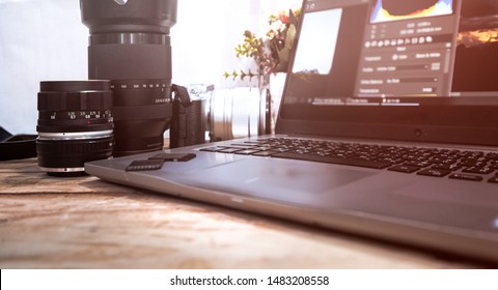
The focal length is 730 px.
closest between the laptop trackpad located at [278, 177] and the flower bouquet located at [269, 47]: laptop trackpad
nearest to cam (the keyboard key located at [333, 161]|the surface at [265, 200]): surface at [265, 200]
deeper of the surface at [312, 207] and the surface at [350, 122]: surface at [350, 122]
